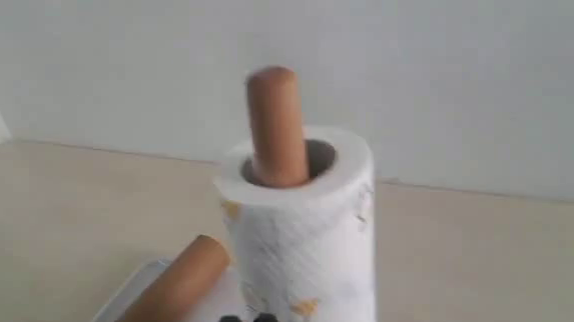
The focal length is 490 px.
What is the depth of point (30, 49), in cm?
88.5
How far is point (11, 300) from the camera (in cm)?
64.0
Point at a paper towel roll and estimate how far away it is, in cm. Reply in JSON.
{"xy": [301, 239], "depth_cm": 24.0}
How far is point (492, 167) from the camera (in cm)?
61.6
